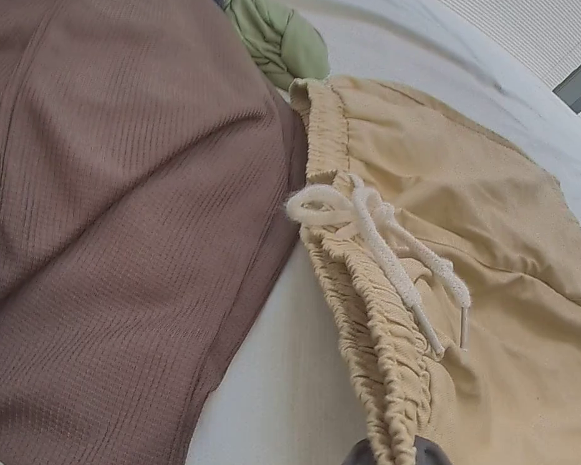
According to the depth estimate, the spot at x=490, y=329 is 21.7 centimeters from the camera.
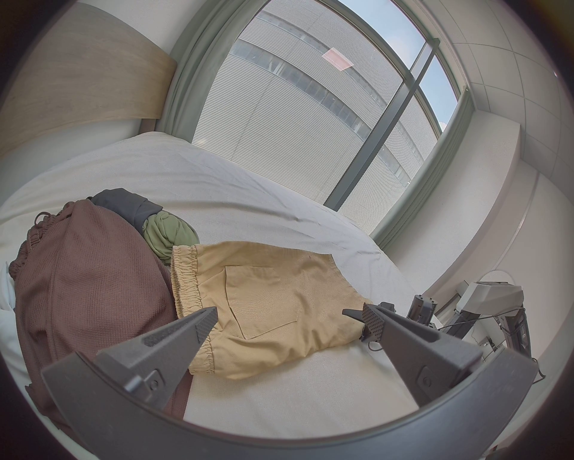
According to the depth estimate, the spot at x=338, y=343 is 26.0 centimeters from the camera.
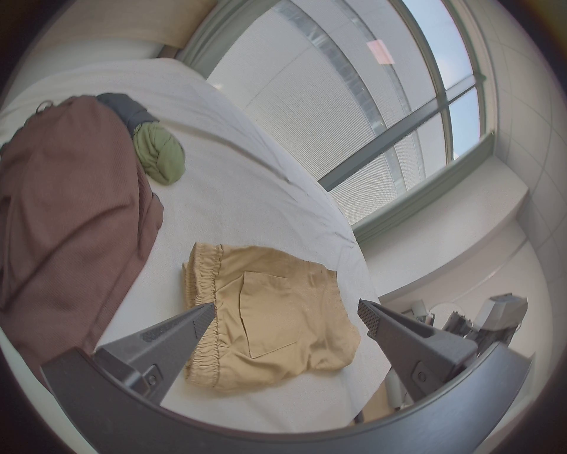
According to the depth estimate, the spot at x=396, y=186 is 147.4 centimeters from the camera.
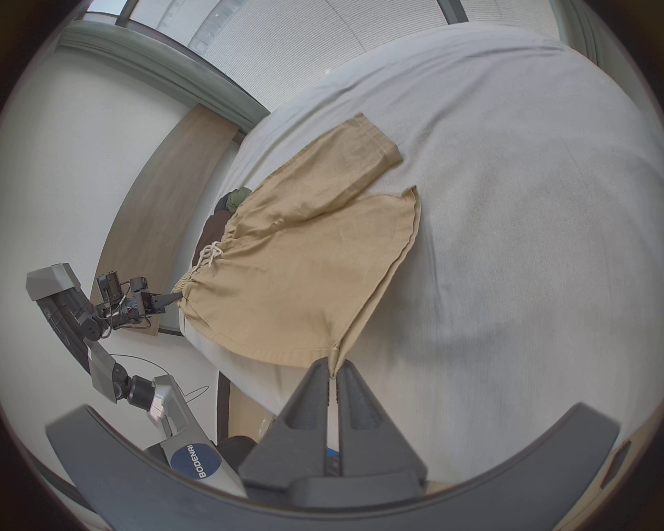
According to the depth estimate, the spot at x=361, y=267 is 19.7 centimeters from the camera.
